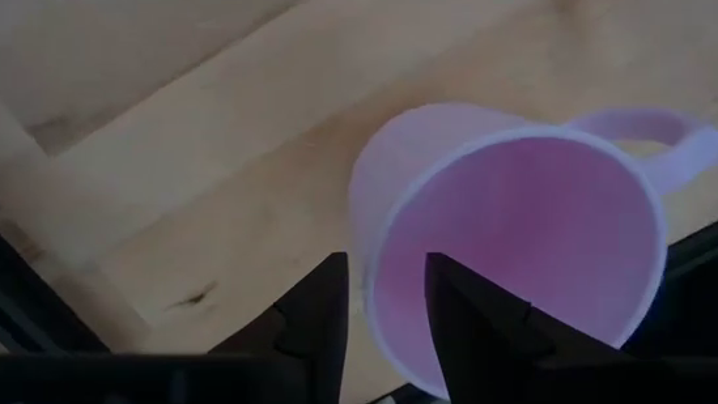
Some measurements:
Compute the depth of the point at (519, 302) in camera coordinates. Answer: about 7.6 cm
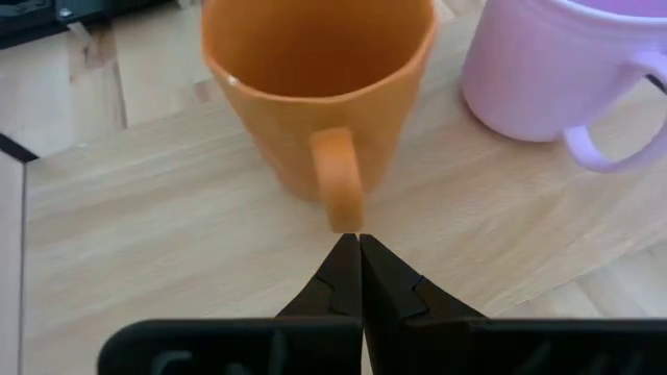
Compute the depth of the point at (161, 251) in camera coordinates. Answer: about 19.5 cm
